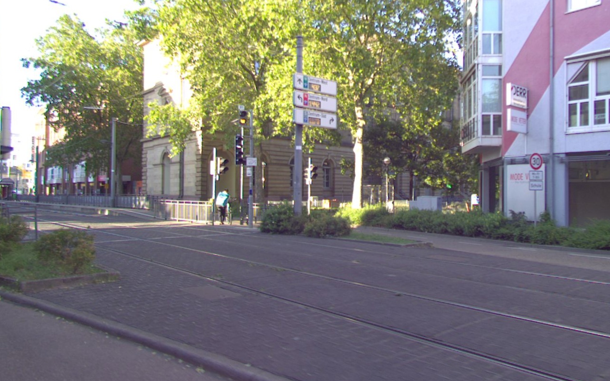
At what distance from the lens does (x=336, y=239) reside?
14356mm

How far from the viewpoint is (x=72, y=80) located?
4771cm

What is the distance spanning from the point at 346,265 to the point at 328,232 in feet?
14.1

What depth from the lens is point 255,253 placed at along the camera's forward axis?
12.8 metres

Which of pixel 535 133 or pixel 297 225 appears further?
pixel 535 133

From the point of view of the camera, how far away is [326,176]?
4804 centimetres

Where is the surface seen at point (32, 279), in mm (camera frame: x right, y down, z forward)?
(-4234, 1347, 7915)

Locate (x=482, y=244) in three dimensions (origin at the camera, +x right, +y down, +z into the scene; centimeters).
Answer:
(659, 194, 1707)

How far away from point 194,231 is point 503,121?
44.8ft

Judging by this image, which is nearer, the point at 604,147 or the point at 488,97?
the point at 604,147

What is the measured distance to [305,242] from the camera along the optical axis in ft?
49.5

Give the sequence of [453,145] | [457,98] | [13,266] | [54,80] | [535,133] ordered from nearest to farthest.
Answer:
[13,266] < [535,133] < [457,98] < [453,145] < [54,80]

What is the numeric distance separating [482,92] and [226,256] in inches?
502

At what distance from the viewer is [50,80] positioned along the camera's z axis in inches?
1951

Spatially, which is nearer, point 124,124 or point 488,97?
point 488,97

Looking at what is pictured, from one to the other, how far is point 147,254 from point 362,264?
5724mm

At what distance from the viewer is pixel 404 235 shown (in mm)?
20629

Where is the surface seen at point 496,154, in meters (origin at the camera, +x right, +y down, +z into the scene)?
(8.03, -1.49, 19.19)

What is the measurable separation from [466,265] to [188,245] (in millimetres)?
8677

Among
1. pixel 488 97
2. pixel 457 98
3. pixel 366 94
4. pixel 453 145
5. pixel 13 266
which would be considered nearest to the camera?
pixel 13 266

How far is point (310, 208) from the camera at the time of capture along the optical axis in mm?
42044

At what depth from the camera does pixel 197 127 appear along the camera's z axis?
1271 inches

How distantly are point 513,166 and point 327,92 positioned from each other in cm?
779
